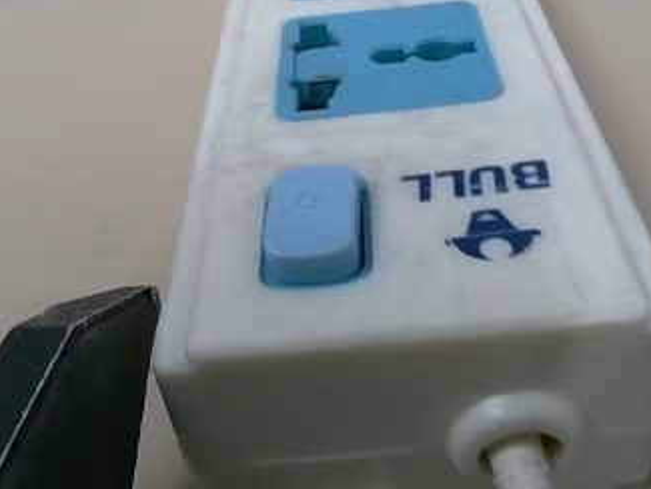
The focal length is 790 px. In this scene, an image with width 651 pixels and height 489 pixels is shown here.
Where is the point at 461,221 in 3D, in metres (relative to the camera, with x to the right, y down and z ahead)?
(0.016, -0.003, 0.092)

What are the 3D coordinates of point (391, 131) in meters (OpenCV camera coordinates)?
(0.009, -0.015, 0.107)

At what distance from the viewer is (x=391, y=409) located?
0.086m

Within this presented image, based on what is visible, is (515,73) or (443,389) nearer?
(443,389)

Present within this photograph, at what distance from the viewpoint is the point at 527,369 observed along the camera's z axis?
3.24 inches

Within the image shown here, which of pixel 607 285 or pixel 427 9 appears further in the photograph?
pixel 427 9

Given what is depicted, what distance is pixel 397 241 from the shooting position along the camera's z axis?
90 mm

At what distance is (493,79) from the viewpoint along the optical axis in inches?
4.54

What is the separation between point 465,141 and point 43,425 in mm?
63

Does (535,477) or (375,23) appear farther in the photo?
(375,23)

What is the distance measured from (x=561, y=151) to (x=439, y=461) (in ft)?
0.137

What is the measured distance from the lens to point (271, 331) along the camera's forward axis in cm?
8.2

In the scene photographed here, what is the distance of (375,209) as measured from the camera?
0.095 m

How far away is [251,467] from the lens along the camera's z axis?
0.304ft

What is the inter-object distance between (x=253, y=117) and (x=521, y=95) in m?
0.038

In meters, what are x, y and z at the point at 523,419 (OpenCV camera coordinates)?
(0.021, 0.019, 0.084)

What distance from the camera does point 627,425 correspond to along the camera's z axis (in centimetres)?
8.8

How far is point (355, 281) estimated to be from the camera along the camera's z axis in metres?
0.086

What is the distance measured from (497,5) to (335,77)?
0.113 ft

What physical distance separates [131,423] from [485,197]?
1.93 inches

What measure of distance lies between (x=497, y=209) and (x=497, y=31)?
0.046m
